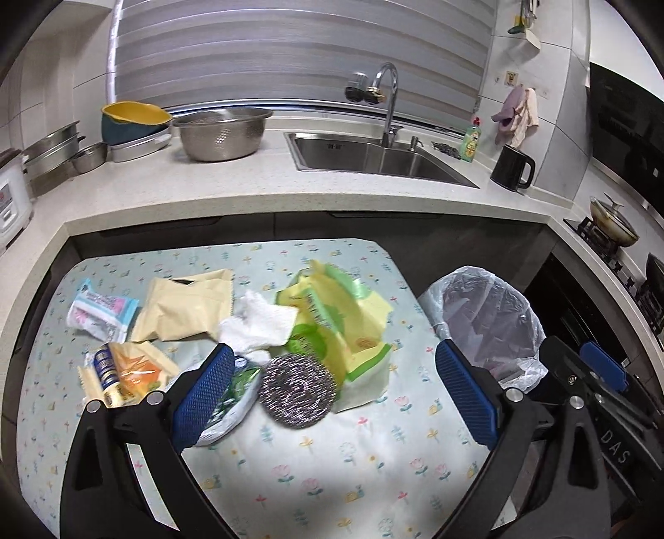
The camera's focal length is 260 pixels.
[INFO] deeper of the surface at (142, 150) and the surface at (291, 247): The surface at (142, 150).
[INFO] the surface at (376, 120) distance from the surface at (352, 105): 0.121 m.
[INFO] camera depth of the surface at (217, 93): 0.716 m.
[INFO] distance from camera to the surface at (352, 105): 0.893 m.
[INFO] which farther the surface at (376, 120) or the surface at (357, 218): The surface at (376, 120).
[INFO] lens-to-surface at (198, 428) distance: 0.071 m.
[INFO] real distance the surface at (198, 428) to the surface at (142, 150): 0.848 m.
